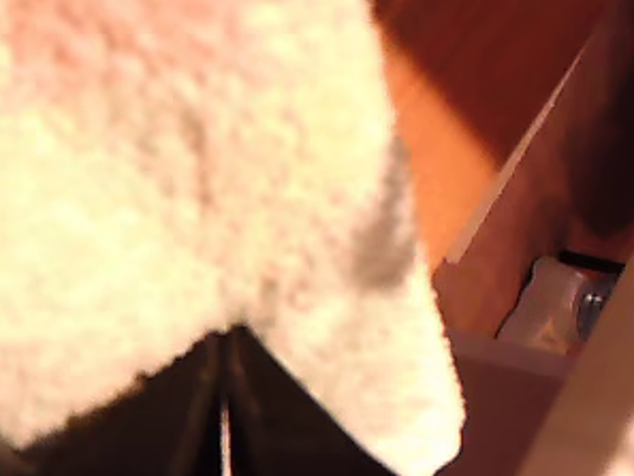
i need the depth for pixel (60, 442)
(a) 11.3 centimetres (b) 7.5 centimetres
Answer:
(a) 11.3 centimetres
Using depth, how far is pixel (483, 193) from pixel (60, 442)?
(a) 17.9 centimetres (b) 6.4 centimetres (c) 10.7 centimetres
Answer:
(c) 10.7 centimetres
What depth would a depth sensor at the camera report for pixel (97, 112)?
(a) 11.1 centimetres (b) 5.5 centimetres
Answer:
(a) 11.1 centimetres
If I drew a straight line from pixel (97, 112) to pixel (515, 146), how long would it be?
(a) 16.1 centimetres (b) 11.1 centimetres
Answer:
(b) 11.1 centimetres
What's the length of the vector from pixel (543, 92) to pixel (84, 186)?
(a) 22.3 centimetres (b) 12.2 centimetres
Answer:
(b) 12.2 centimetres
